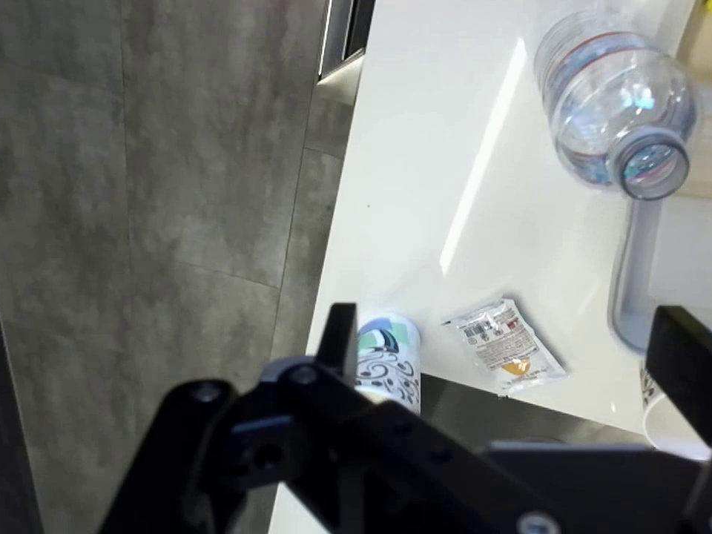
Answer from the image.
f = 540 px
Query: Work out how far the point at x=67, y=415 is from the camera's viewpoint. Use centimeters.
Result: About 221.5 centimeters from the camera.
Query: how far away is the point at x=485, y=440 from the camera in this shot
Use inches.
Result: Somewhere near 23.1 inches.
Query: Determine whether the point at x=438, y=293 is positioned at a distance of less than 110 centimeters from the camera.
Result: yes
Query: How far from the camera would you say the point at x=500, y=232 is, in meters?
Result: Roughly 0.440 meters.
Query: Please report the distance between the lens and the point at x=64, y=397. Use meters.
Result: Around 2.153 meters.
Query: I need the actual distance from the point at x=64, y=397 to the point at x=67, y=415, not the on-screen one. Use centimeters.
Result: I'd say 10.9 centimeters.
